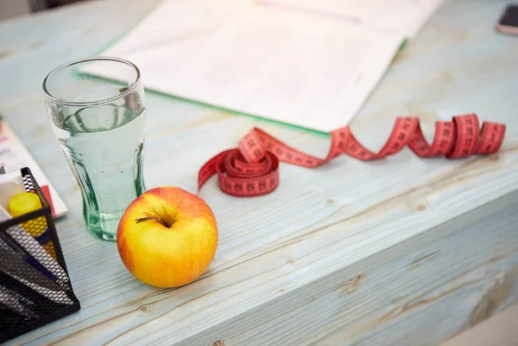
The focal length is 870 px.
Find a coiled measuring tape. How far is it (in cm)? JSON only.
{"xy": [270, 150], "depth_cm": 83.8}
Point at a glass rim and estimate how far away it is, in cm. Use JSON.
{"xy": [93, 102], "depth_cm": 65.7}
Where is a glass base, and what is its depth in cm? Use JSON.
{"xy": [104, 225], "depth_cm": 72.9}
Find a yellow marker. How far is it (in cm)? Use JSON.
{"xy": [33, 224], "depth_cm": 61.3}
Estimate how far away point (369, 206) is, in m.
0.761
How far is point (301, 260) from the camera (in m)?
0.704
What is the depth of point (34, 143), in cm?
86.1
